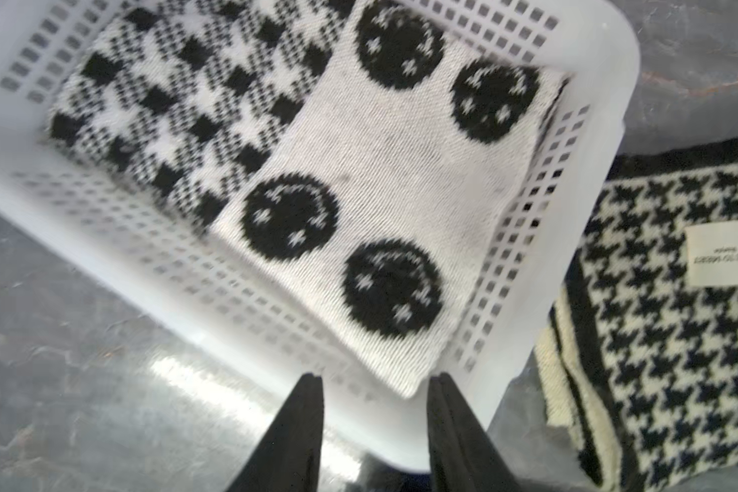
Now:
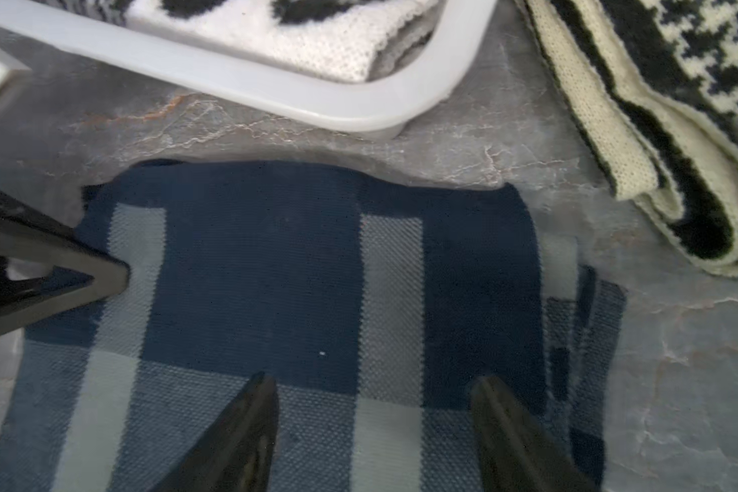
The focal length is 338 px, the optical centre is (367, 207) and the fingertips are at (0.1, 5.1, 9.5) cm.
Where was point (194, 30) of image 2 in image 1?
[270, 274]
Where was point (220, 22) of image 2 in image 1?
[298, 281]
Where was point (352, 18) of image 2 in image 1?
[407, 351]
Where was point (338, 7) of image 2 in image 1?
[397, 330]
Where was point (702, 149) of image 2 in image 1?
[599, 425]
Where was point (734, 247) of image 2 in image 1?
[603, 488]
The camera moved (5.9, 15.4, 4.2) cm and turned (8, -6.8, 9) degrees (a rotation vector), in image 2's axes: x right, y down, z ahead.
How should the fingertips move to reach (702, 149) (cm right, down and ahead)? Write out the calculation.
In image 1: (599, 425)
Lens distortion: small, but non-square pixels can throw off triangulation
Depth ≈ 13.4 cm
Right of the camera = (x - centre x) * depth / focal length = (702 - 367) * 13.4 / 338 = 13.3 cm
Down from the camera = (y - centre y) * depth / focal length = (149 - 207) * 13.4 / 338 = -2.3 cm
From the fingertips = (right, down, depth) - fingertips = (13.3, -2.3, 13.4) - (0.1, 5.1, 9.5) = (13.2, -7.4, 3.9) cm
Between the fingers? no
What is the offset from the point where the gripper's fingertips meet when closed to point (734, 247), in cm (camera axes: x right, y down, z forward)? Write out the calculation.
In image 1: (603, 488)
Lens distortion: small, but non-square pixels can throw off triangulation
Depth ≈ 13.1 cm
Right of the camera ≈ 14.3 cm
Down from the camera ≈ 1.4 cm
From the fingertips = (right, down, depth) - fingertips = (14.3, 1.4, 13.1) - (0.1, 5.1, 9.5) = (14.2, -3.7, 3.6) cm
Between the fingers? no
